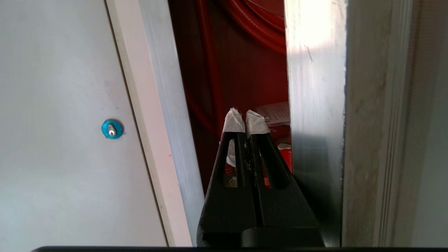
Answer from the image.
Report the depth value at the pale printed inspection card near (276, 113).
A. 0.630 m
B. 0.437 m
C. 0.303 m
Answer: B
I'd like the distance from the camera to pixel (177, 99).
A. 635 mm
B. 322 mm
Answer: B
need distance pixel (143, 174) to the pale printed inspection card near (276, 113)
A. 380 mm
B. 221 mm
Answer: A
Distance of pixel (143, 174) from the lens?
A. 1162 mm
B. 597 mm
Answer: B
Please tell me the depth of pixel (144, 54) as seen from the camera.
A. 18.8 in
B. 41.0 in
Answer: A
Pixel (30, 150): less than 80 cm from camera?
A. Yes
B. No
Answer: A
